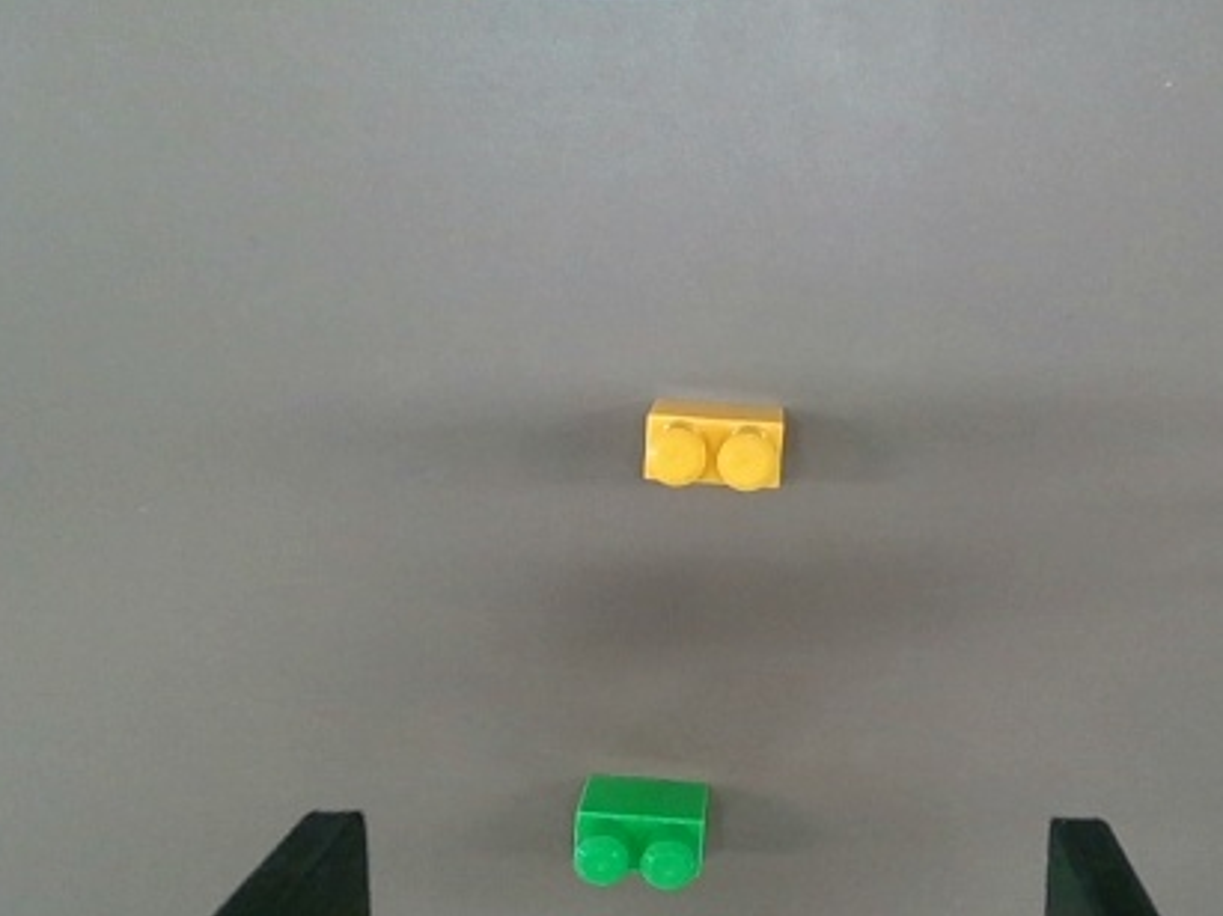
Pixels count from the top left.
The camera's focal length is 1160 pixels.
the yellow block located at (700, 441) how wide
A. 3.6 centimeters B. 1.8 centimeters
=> A
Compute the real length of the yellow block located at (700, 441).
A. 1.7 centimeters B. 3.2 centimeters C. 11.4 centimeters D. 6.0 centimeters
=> D
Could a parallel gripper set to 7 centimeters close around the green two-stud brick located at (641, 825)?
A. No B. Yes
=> B
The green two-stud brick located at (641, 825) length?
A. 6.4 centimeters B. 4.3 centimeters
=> A
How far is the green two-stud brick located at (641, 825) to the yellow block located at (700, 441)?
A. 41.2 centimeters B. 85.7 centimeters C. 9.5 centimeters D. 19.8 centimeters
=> D
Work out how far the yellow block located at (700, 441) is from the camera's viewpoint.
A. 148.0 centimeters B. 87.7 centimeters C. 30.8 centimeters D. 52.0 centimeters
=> D
